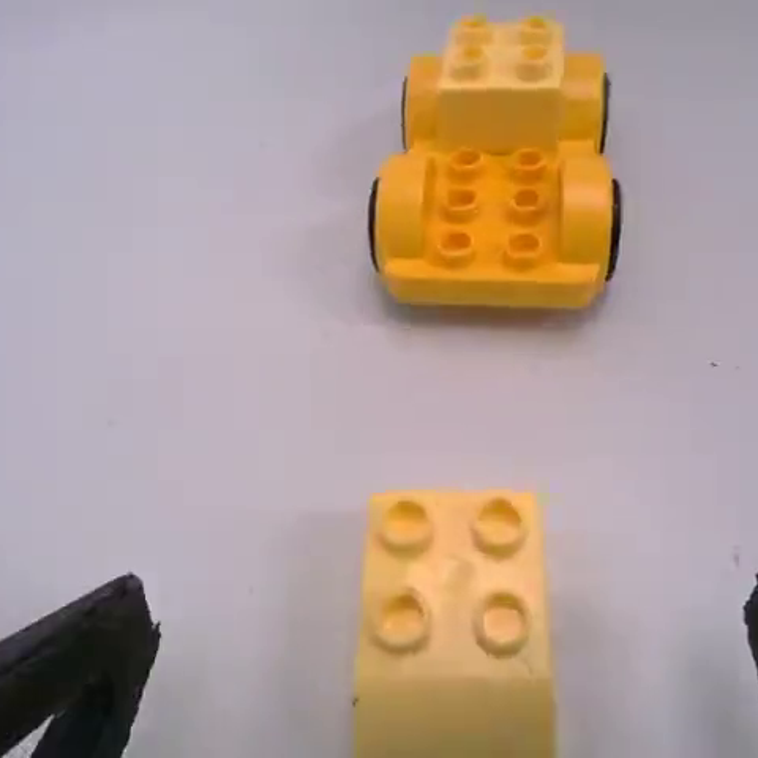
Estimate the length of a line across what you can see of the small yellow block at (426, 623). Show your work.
Actual size ≈ 3.0 cm
Edge pixels: (360, 623), (548, 623)
Size in pixels = 548 - 360 = 188 px
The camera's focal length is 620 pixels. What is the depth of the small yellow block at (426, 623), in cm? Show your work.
Distance from the camera = focal length × actual size / size in pixels = 620 × 3.0 / 188 = 9.9 cm
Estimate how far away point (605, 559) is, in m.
0.13
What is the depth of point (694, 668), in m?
0.12
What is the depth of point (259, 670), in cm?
11.9
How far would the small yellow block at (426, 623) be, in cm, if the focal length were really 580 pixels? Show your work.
Distance from the camera = focal length × actual size / size in pixels = 580 × 3.0 / 188 = 9.3 cm
